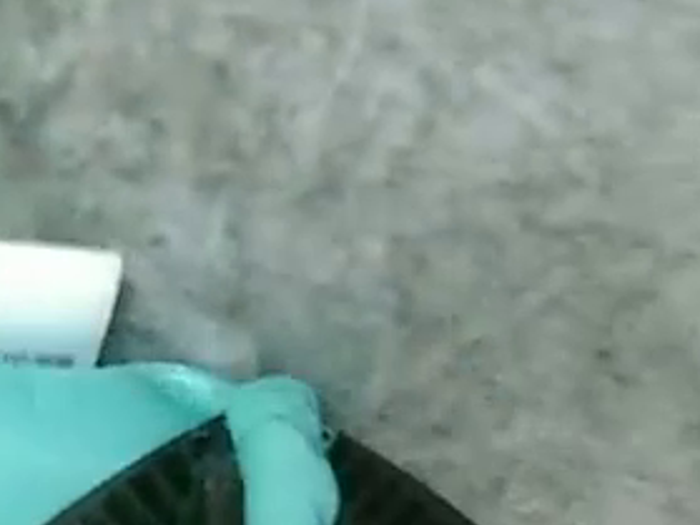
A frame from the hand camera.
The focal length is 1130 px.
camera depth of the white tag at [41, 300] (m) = 0.117
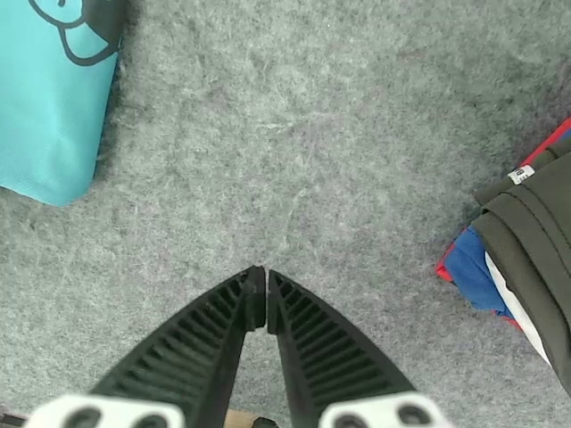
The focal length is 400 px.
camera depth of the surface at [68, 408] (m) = 0.069
